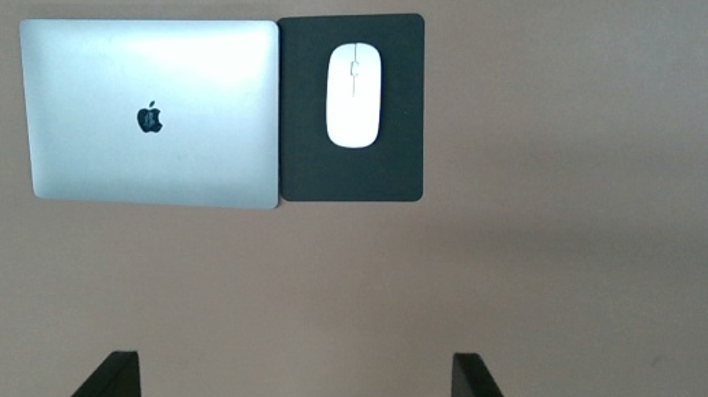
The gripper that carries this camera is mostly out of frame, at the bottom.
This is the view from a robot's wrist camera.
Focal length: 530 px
The white mouse seen at (356, 65) lies ahead of the gripper tips, along the gripper axis, by forty-two centimetres.
The left-right offset of the white mouse seen at (356, 65) with respect to the end effector is four centimetres right.
